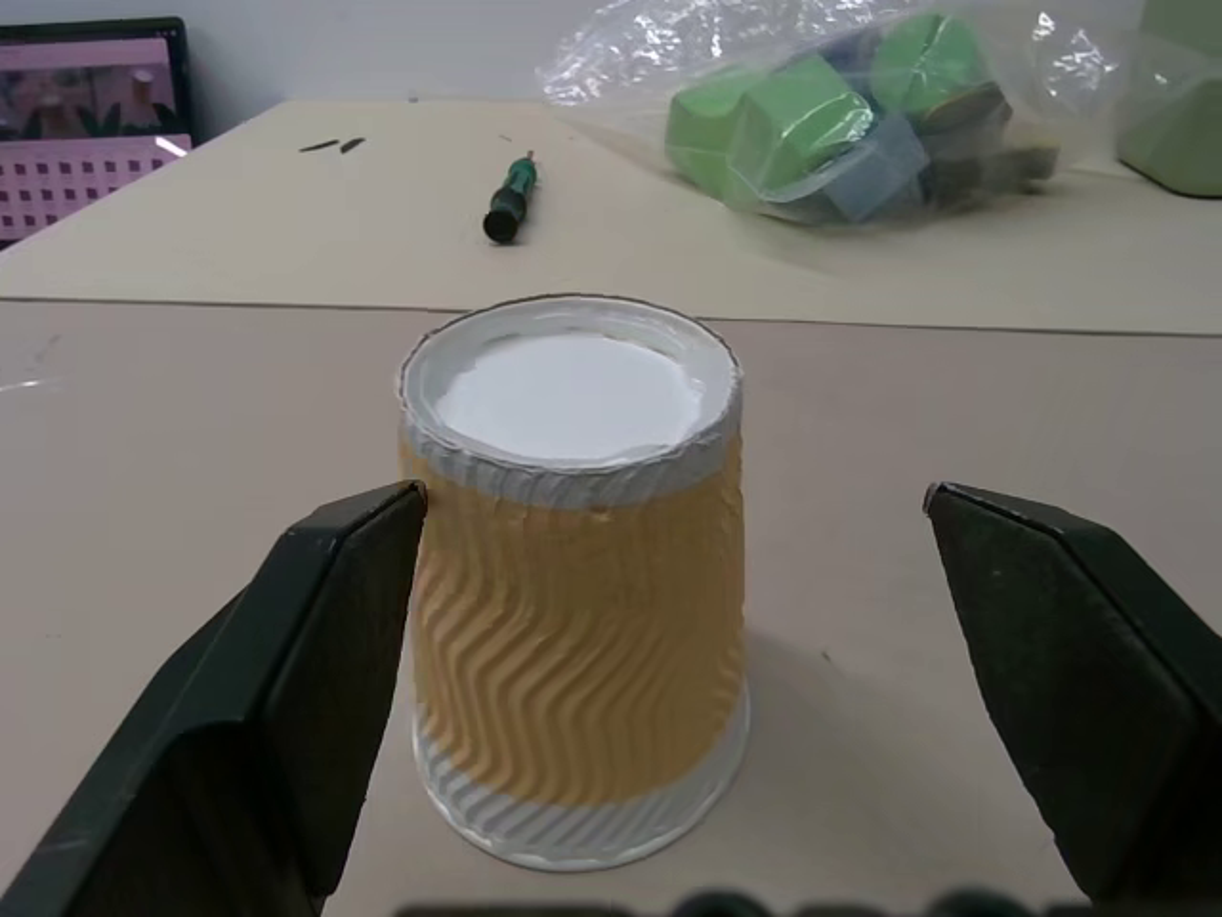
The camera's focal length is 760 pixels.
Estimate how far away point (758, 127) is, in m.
0.394
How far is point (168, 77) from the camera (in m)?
0.651
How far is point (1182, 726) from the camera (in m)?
0.060
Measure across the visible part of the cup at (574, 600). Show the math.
Actual size ≈ 11.1 cm
Endpoints: (568, 297), (581, 870)
Size in pixels = √((581 − 568)² + (870 − 297)²) = 573 px
